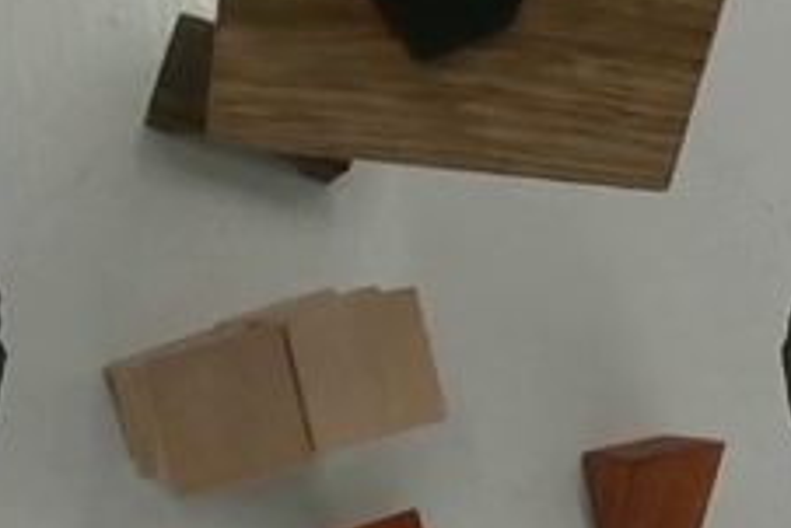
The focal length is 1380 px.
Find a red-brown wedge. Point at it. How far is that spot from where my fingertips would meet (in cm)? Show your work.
Where the fingertips would meet: pixel (389, 306), depth ~ 14.9 cm
Red-brown wedge: pixel (652, 508), depth ~ 40.8 cm
Forward = object depth - fingertip depth = 40.8 - 14.9 = 25.9 cm
Right of the fingertips ~ 6.9 cm
Down from the fingertips ~ 9.2 cm
Total distance = sqrt(forward**2 + right**2 + down**2) = sqrt(25.9**2 + 6.9**2 + 9.2**2) = 28.3 cm
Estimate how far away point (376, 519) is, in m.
0.412
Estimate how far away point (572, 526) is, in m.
0.427
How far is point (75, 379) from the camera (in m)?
0.396
